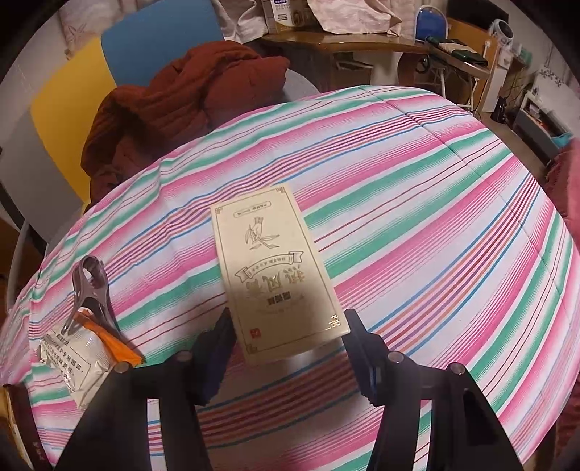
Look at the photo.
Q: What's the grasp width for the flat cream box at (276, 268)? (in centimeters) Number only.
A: 5.1
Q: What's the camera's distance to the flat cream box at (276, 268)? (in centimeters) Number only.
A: 11.0
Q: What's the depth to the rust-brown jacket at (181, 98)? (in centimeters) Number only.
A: 23.5
